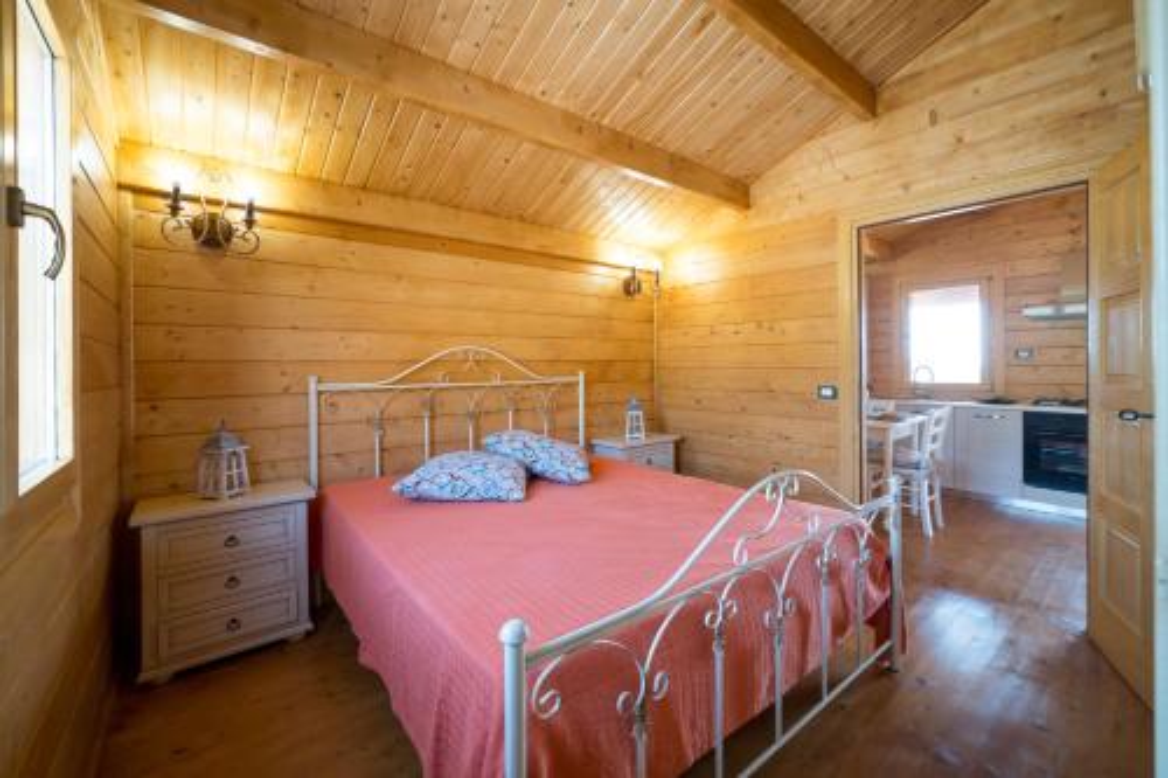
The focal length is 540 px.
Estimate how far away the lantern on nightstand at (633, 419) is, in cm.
408.0
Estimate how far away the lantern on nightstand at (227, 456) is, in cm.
237.1
